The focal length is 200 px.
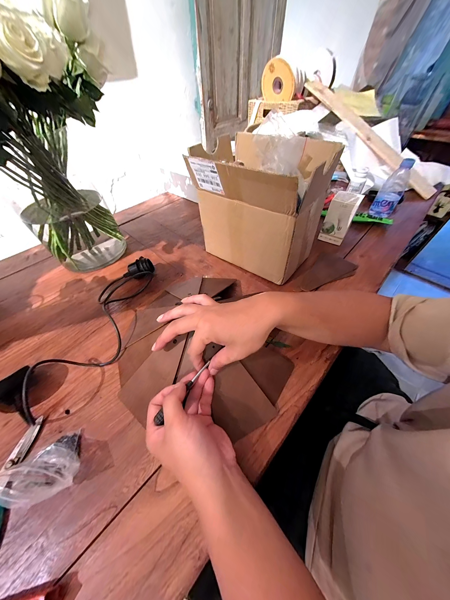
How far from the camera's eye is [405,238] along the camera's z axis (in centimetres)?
58.5

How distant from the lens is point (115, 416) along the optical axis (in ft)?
1.063

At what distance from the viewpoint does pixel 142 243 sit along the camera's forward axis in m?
0.644

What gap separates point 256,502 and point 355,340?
260 millimetres

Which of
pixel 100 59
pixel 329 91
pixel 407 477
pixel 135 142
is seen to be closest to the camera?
pixel 407 477

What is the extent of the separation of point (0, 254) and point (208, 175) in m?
1.136

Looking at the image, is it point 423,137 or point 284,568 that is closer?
point 284,568

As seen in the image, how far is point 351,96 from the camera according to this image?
31.74 inches

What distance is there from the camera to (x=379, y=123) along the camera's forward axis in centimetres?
74.3

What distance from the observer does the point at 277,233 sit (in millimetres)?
400

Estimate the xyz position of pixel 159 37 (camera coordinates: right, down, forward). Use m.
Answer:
(-0.297, -1.189, 0.890)

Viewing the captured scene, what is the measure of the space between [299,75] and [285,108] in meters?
0.131

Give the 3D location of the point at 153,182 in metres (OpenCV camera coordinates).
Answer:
(-0.413, -0.683, 1.140)

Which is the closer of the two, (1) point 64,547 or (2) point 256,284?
(1) point 64,547

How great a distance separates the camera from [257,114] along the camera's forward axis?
34.68 inches

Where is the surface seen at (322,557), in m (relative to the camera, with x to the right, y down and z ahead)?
(0.162, 0.430, 0.327)

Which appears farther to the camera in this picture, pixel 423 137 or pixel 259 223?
pixel 423 137

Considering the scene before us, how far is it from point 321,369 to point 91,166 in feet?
4.433

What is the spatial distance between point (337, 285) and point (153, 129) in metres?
1.187

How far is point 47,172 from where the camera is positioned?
0.413 metres

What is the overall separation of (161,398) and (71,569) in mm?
197

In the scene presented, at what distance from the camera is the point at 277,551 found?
19.9 cm

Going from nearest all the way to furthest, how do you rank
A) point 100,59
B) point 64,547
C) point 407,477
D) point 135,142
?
point 64,547
point 407,477
point 100,59
point 135,142
